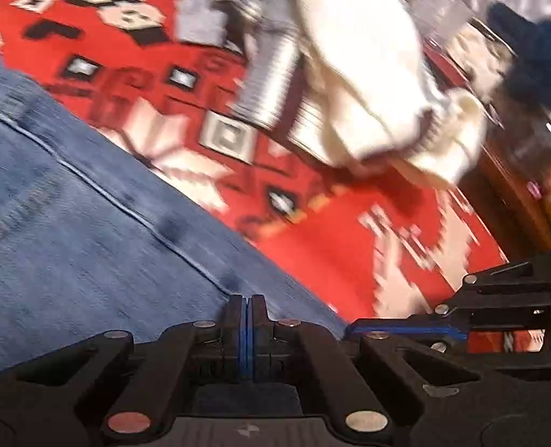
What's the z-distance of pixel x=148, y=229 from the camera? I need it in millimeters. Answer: approximately 174 mm
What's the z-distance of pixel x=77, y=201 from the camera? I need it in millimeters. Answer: approximately 160 mm
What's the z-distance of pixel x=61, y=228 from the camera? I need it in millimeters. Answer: approximately 151 mm
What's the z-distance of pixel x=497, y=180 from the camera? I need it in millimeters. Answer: approximately 501 mm
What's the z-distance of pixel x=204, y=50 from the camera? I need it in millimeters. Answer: approximately 269 mm
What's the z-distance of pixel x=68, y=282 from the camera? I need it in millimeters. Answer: approximately 143 mm
